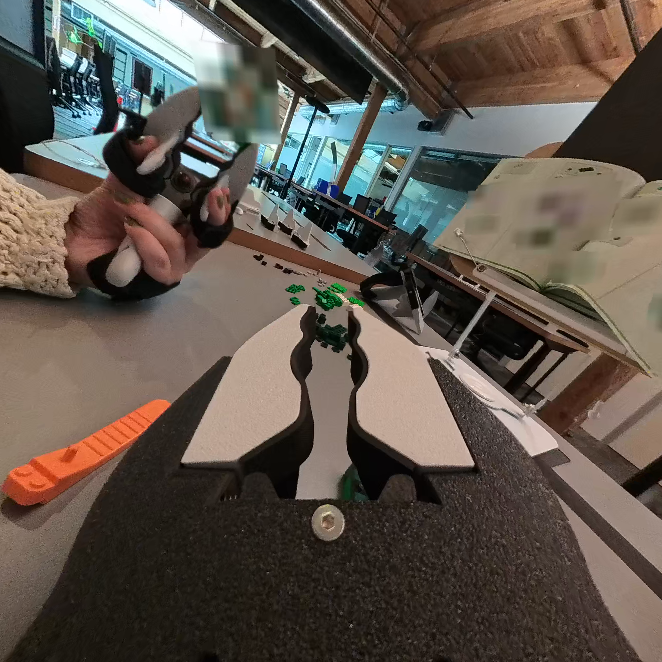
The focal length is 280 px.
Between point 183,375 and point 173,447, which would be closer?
point 173,447

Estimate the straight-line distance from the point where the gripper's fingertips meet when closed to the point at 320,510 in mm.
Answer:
102

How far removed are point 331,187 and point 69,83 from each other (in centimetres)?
432.9

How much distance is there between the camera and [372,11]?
3944mm

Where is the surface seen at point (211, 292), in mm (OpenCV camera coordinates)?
(-145, -47, 338)

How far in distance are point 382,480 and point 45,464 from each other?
14.3cm

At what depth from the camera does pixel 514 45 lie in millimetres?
3511

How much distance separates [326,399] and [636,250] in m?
0.368

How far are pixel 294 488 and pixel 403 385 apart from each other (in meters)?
0.127

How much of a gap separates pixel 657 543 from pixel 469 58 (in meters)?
5.918

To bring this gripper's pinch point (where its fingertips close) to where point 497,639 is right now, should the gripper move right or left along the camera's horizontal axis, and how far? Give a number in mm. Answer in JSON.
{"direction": "right", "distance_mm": 22}

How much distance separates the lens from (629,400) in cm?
263.4

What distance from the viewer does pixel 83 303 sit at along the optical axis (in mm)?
225

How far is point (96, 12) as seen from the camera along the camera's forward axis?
183.70 inches

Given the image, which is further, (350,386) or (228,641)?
(350,386)

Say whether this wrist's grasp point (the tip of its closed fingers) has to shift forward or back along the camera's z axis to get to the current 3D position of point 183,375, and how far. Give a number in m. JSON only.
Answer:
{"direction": "forward", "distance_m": 0.064}

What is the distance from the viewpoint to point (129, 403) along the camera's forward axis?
170 millimetres

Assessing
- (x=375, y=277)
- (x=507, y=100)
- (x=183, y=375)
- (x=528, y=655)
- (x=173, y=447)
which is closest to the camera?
(x=528, y=655)

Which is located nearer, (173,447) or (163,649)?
(163,649)

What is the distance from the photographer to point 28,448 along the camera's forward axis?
0.129 metres

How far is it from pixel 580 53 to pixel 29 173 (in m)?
5.274

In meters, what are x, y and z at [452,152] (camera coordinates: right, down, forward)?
(2.095, -3.073, 4.773)

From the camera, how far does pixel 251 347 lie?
98 millimetres

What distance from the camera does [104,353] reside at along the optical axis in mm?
192

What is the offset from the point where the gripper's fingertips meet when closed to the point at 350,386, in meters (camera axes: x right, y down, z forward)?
(0.021, 0.069, 0.155)

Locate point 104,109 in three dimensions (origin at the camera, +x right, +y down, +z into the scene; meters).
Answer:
(-1.852, -1.810, 2.273)

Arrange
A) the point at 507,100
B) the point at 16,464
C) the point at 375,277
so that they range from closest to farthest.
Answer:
the point at 16,464 → the point at 375,277 → the point at 507,100
